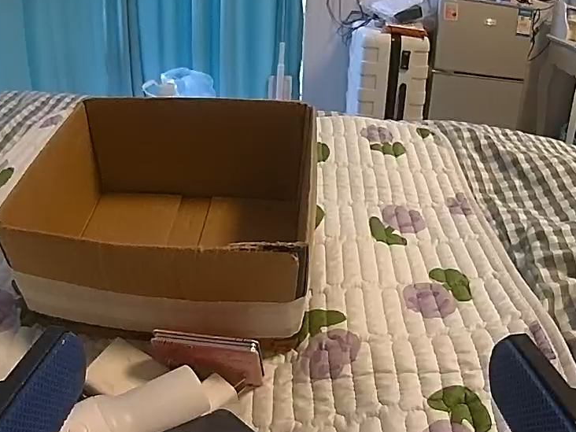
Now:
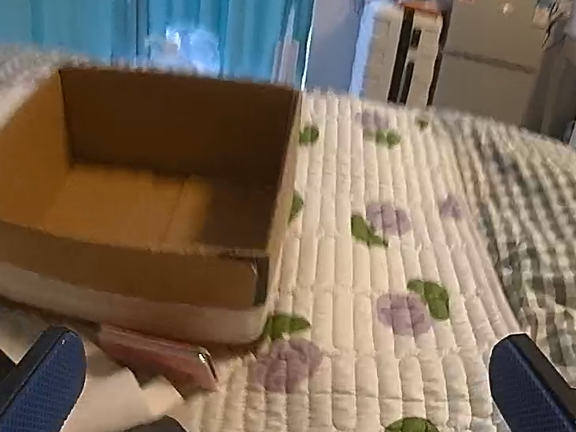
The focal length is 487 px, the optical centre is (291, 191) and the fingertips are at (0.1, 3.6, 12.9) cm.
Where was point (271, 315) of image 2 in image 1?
[308, 313]
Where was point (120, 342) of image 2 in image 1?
[172, 342]
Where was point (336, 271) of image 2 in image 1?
[362, 269]
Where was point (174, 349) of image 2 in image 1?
[226, 342]
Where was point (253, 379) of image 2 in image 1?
[298, 371]
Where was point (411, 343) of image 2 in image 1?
[440, 323]
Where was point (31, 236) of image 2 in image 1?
[79, 248]
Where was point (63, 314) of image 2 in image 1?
[110, 327]
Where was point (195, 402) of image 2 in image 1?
[245, 398]
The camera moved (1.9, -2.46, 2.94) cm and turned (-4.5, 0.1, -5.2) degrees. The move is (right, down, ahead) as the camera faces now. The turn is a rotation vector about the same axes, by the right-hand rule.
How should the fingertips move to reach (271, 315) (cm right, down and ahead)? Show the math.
Same point in image 1: (308, 313)
Lens distortion: small
Corrected for the turn = (308, 313) rotated by (4.5, -0.1, 5.2) degrees = (298, 274)
Parallax in y = 274 - 315 = -41 px
Pixels from centre = 274 - 191 = 83 px
Depth = (focal length * move down - pixels from centre * move ahead) / parallax = (487 * (-2.46) - 83 * 2.94) / (-41) = (-1198.02 - 244.02) / (-41) = -1442.04 / (-41) = 35.2 cm
Right of the camera ≈ -1.4 cm
Down from the camera ≈ 9.2 cm
From the fingertips = (right, down, depth) - fingertips = (-1.4, 9.2, 35.2) - (0.1, 3.6, 12.9) = (-1.5, 5.6, 22.3) cm
Between the fingers? no
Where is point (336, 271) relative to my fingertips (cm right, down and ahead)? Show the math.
Same point in image 1: (362, 269)
Lens distortion: small
Corrected for the turn = (362, 269) rotated by (4.5, -0.1, 5.2) degrees = (355, 236)
Parallax in y = 236 - 271 = -35 px
Pixels from centre = 236 - 191 = 45 px
Depth = (focal length * move down - pixels from centre * move ahead) / parallax = (487 * (-2.46) - 45 * 2.94) / (-35) = (-1198.02 - 132.3) / (-35) = -1330.32 / (-35) = 38.0 cm
Right of the camera = (x - centre x) * depth / focal length = (336 - 291) * 38.0 / 487 = 3.5 cm
Down from the camera = (y - centre y) * depth / focal length = (271 - 191) * 38.0 / 487 = 6.2 cm
From the fingertips = (right, down, depth) - fingertips = (3.5, 6.2, 38.0) - (0.1, 3.6, 12.9) = (3.4, 2.6, 25.1) cm
Between the fingers? no
